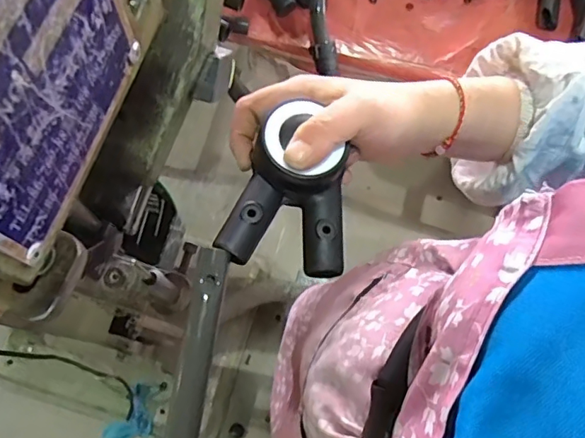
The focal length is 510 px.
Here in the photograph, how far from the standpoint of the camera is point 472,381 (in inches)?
7.99

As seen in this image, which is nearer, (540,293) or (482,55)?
(540,293)

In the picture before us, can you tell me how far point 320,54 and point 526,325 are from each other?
47.2 centimetres

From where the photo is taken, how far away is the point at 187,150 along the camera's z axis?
1.459 m

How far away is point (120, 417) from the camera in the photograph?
3.828 ft

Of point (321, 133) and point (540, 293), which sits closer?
point (540, 293)

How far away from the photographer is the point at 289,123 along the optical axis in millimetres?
304

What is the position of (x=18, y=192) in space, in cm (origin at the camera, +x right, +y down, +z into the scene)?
(-6.2, -0.6, 11.7)

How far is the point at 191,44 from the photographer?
193mm

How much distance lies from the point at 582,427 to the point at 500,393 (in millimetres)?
28

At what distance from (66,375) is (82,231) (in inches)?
43.53

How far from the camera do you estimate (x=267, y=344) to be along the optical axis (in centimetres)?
133.8

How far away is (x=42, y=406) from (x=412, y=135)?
128.0 cm

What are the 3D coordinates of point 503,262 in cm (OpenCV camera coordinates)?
(9.1, 1.9, 21.9)

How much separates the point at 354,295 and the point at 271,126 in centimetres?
28.1

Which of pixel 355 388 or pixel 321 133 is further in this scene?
pixel 355 388

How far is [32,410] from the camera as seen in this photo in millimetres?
1273

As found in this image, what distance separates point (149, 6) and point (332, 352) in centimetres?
34.5

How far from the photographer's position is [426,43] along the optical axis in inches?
25.01

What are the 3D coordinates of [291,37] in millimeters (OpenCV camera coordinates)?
(-1, -227, 638)

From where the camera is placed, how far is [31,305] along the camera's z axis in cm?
15.8

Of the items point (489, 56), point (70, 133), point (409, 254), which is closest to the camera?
point (70, 133)

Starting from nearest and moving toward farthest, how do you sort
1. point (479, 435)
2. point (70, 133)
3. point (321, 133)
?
point (70, 133)
point (479, 435)
point (321, 133)
